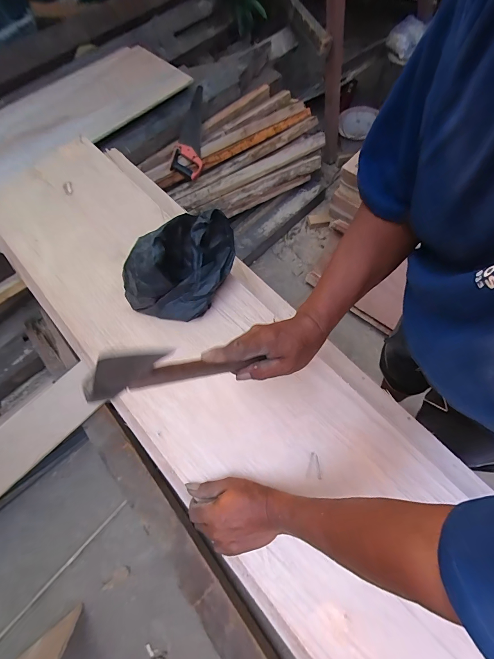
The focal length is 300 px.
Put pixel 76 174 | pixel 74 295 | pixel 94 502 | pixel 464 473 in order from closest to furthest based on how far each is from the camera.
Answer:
pixel 464 473
pixel 74 295
pixel 76 174
pixel 94 502

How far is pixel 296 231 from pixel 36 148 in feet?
3.839

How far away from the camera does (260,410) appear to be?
50.6 cm

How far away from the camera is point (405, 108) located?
302 mm

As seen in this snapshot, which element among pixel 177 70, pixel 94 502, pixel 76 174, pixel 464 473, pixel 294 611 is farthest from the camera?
pixel 177 70

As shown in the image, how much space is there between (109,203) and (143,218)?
0.100 meters

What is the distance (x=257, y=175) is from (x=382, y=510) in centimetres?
137.0

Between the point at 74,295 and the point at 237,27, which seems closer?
the point at 74,295

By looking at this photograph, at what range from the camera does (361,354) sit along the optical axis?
134.4 cm

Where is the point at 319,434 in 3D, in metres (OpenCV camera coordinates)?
(0.118, 0.170, 0.492)

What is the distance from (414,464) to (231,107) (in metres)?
1.539

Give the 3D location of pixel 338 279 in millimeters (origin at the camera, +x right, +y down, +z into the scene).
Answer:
(119, -65, 395)

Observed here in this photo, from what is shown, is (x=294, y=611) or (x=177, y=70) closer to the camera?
(x=294, y=611)

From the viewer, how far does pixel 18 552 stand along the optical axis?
1.062m

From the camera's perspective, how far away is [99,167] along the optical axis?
725mm

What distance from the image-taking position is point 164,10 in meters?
1.338

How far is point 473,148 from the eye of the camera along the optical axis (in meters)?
0.210

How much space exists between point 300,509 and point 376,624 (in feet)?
0.664

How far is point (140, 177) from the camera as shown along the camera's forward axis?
0.809 meters

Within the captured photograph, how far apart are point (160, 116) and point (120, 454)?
1.347m

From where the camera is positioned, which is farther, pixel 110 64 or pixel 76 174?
pixel 110 64

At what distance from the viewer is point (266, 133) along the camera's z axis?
1.359m

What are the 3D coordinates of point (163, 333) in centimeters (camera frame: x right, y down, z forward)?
(-15.8, 0.7, 57.4)
